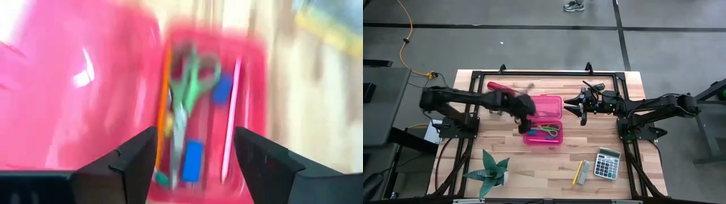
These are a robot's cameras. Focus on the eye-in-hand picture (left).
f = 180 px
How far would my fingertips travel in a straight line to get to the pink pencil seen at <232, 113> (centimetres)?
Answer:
15.4 centimetres
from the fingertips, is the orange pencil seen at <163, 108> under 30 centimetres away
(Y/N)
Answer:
Y
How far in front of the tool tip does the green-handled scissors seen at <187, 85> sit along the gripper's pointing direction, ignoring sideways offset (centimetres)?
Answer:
14.6 centimetres
